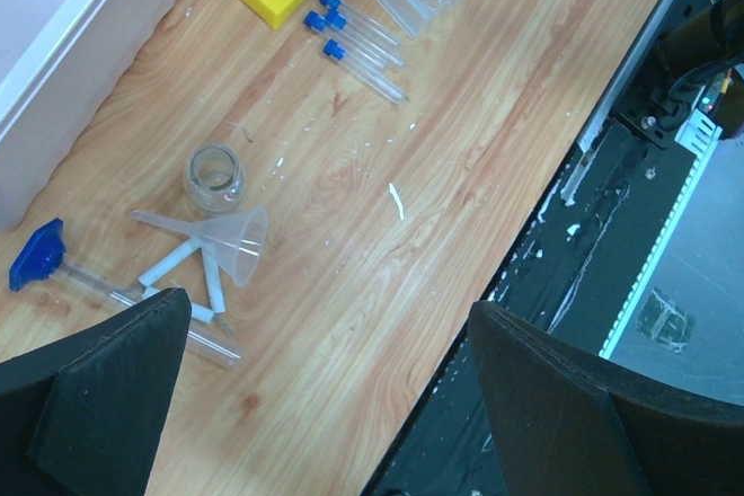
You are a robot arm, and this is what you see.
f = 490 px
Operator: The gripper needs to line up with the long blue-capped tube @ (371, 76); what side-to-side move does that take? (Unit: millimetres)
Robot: right 33 millimetres
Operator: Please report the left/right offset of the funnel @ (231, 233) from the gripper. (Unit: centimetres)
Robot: left 7.4 centimetres
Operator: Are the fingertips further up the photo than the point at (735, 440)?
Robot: yes
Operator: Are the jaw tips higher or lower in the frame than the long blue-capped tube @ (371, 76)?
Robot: lower
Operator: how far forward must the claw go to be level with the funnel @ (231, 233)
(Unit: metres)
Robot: around 0.155 metres
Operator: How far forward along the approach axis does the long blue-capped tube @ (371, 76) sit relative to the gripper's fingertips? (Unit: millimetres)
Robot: around 317 millimetres
